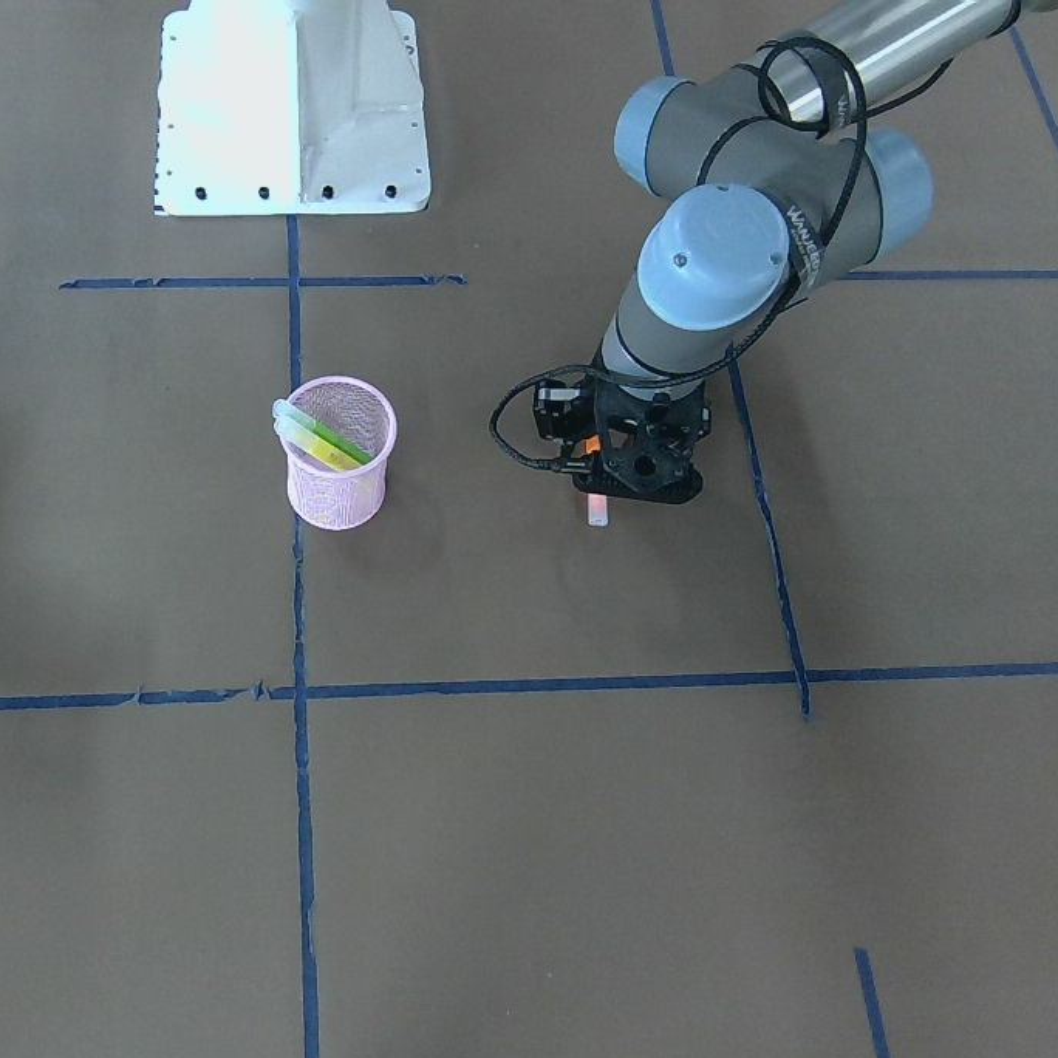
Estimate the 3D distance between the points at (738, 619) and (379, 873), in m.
0.360
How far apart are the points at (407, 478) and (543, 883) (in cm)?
34.9
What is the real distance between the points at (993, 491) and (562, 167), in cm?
50.5
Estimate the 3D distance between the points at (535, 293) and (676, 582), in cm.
31.2
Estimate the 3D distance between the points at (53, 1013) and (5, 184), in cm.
74.7
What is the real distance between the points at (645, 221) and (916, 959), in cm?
69.2
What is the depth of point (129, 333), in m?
0.965
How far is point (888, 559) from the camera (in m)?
0.904
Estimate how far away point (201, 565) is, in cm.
87.7
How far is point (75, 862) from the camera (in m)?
0.778
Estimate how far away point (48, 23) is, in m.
1.120
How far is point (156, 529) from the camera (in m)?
0.887
